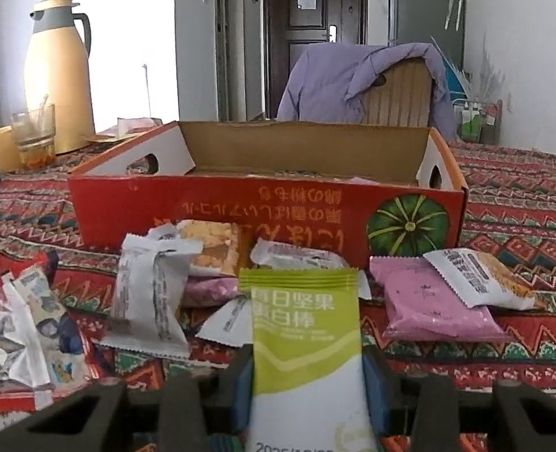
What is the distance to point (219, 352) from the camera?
0.779 ft

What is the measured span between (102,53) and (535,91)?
2.81 meters

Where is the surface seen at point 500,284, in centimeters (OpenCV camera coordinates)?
(14.3, 3.6, 24.5)

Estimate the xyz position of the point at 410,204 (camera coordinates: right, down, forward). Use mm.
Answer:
(91, -15, 283)

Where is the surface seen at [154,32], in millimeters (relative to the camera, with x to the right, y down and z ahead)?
(-882, -1358, 2678)

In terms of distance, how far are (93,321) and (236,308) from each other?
0.10 meters

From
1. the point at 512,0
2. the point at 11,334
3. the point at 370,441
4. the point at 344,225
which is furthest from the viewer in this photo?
the point at 512,0

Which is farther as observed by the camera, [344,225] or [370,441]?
[344,225]

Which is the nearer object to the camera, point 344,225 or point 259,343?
point 259,343

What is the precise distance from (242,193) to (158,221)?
8.0 cm

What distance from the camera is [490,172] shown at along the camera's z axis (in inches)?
21.69

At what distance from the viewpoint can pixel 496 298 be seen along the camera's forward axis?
0.23 metres

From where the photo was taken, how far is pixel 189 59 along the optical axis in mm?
2966

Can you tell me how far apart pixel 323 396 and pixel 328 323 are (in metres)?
0.03

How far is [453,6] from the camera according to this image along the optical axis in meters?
2.61

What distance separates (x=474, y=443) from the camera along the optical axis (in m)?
0.16

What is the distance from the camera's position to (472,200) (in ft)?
1.47

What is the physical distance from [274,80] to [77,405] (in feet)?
16.53

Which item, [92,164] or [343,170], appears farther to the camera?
[343,170]

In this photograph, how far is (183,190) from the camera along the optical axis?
12.57 inches

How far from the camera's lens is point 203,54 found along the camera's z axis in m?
3.21

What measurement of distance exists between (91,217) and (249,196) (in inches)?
6.09

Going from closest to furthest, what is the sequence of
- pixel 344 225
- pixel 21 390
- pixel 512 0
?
pixel 21 390, pixel 344 225, pixel 512 0
